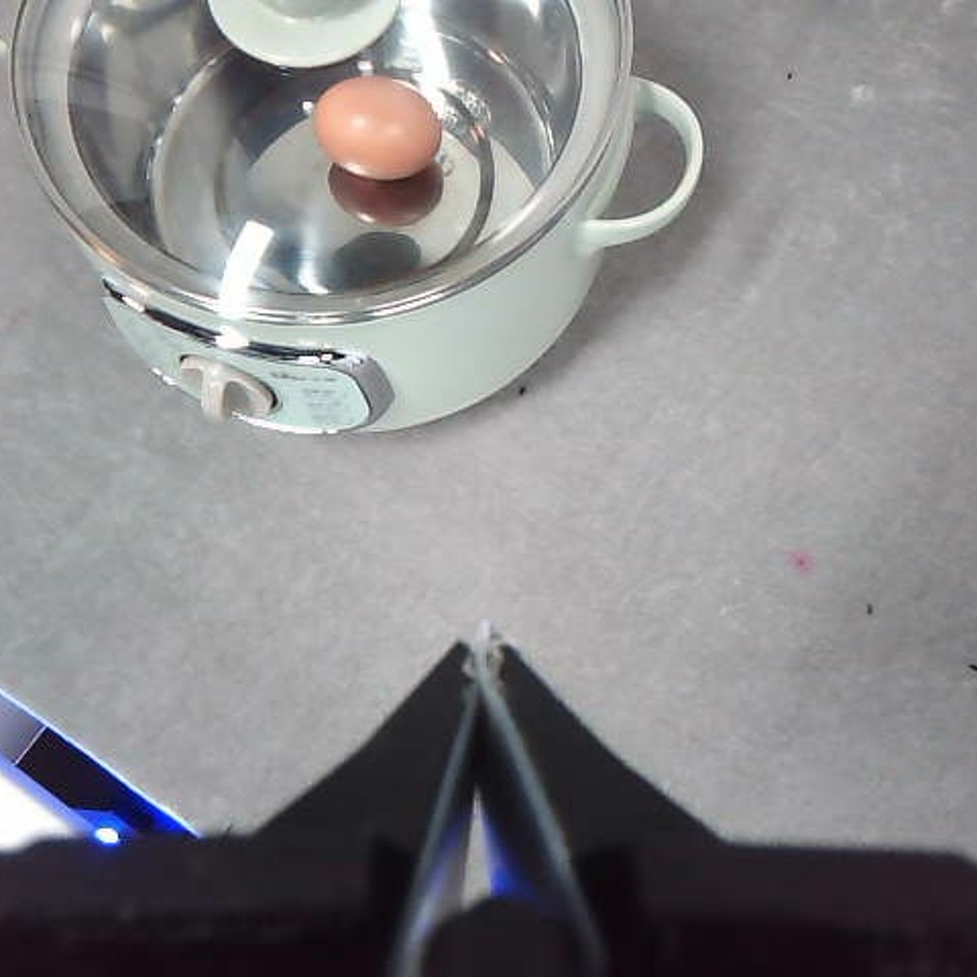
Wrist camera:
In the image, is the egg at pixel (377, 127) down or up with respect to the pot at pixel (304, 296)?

up

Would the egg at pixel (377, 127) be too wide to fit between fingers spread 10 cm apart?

No.

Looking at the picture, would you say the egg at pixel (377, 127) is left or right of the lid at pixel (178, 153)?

right

